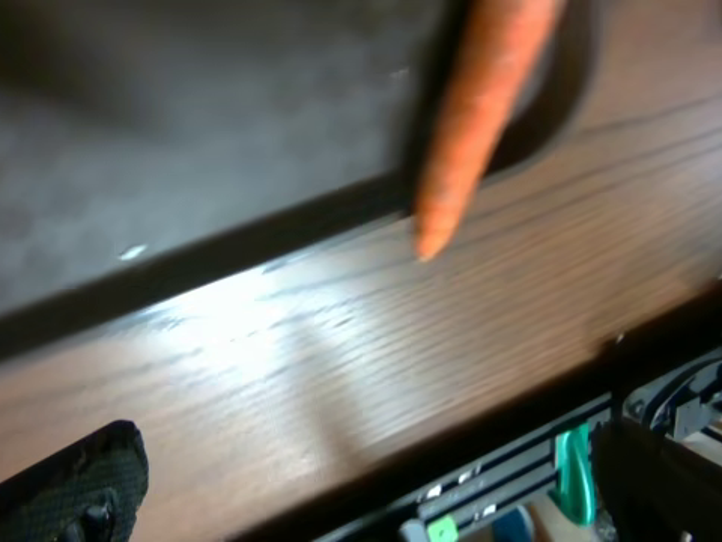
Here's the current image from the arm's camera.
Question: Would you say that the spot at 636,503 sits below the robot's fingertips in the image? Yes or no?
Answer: Yes.

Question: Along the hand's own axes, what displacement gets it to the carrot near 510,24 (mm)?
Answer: The TCP reaches the carrot near 510,24 after a tool-frame translation of 47 mm to the right, 75 mm up and 106 mm forward.

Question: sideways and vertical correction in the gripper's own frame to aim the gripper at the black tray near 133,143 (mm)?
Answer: Move 76 mm to the left and 40 mm up.

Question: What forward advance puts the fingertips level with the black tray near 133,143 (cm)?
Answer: Looks like 9.1 cm.

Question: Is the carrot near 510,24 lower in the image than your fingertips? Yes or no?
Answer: No.

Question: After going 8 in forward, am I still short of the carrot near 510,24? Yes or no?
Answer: No.

